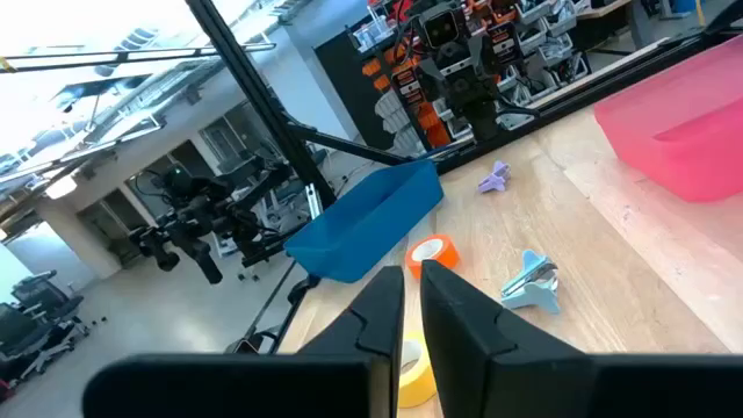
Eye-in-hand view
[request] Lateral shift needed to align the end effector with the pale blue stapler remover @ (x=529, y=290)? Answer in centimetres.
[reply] right: 10.9 centimetres
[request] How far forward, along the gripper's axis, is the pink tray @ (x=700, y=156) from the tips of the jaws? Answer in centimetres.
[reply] 17.3 centimetres
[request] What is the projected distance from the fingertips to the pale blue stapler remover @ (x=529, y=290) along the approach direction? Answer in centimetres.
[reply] 14.9 centimetres
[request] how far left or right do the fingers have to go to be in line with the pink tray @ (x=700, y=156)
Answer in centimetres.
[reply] right: 22.8 centimetres
